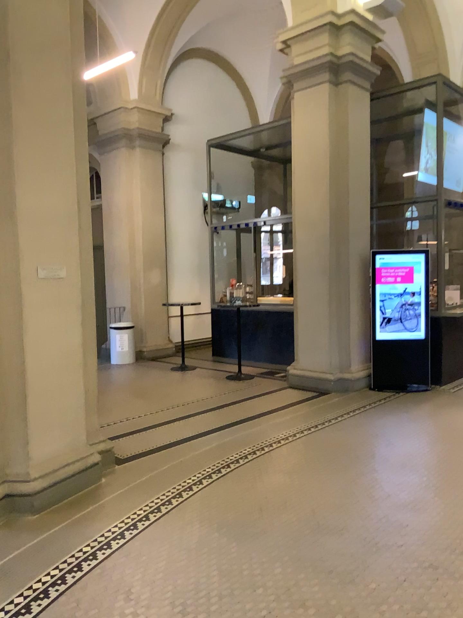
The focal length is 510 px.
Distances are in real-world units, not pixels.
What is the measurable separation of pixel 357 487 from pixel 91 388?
2069 millimetres

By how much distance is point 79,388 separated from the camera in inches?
149

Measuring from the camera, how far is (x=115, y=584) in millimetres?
2545

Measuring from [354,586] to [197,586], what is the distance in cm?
76

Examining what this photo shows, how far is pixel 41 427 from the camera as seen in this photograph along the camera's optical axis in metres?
3.52

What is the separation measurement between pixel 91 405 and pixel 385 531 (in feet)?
7.40

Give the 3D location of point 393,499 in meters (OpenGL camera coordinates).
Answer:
(1.08, -1.32, -3.42)

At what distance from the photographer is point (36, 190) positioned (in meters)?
3.48

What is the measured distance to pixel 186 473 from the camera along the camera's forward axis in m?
3.96

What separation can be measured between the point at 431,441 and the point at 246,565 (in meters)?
2.53

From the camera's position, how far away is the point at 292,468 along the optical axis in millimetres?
4008

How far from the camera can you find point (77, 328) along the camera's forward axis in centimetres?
372

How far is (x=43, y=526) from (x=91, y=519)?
0.29 metres

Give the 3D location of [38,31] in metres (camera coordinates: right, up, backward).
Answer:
(-1.30, 1.83, -3.47)

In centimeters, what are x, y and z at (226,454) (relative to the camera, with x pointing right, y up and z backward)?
(-3, -129, -438)

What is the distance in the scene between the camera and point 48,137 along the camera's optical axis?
3555 millimetres

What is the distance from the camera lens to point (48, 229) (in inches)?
140

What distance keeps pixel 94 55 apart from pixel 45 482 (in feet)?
10.6
